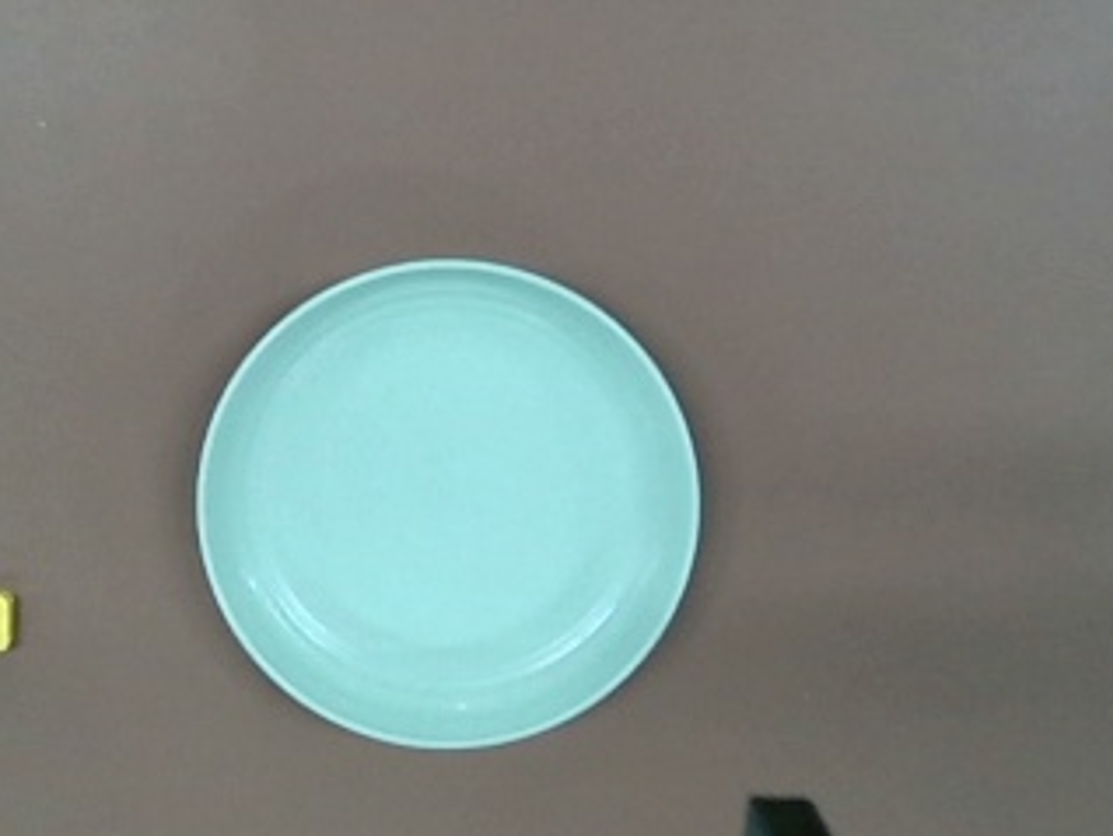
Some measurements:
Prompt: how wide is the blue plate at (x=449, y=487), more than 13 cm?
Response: Yes.

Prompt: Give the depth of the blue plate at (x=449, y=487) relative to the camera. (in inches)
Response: 21.9

